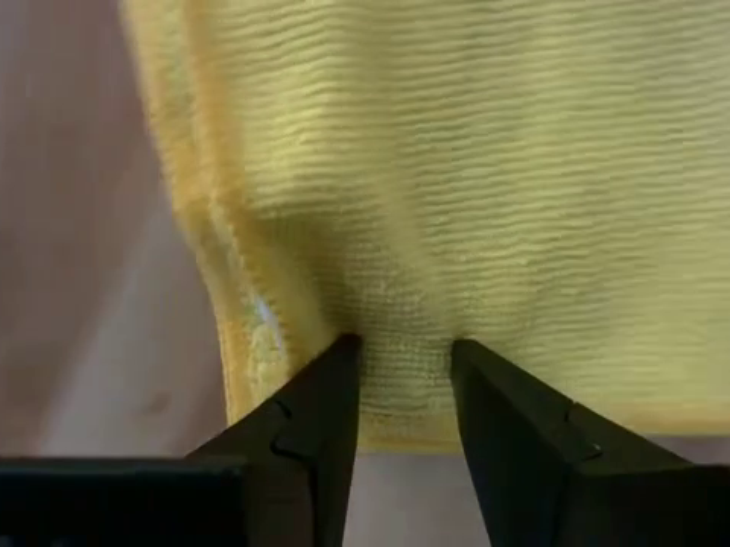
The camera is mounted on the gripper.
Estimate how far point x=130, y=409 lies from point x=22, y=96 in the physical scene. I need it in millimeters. 60 mm.
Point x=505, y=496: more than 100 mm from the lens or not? No.
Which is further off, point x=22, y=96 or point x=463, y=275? Point x=463, y=275.
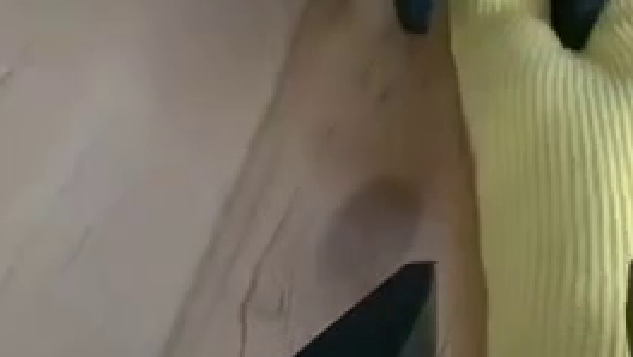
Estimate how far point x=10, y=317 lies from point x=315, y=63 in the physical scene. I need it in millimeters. 79 mm.
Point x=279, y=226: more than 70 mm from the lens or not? Yes.
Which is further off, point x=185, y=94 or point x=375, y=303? Point x=185, y=94.
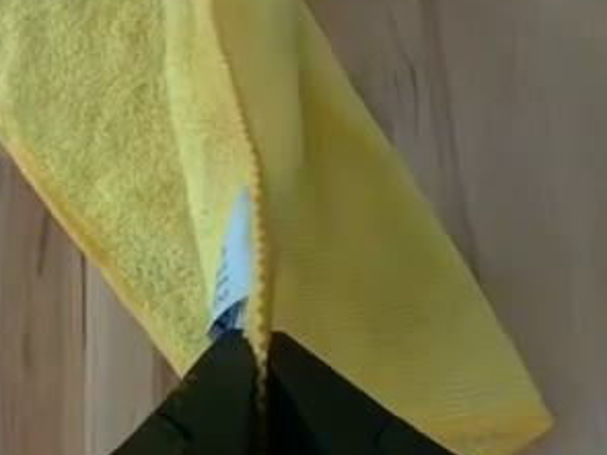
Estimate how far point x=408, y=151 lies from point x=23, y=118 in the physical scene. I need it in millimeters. 149 mm.
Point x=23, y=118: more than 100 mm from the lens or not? Yes.
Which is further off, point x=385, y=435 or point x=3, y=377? Point x=3, y=377.
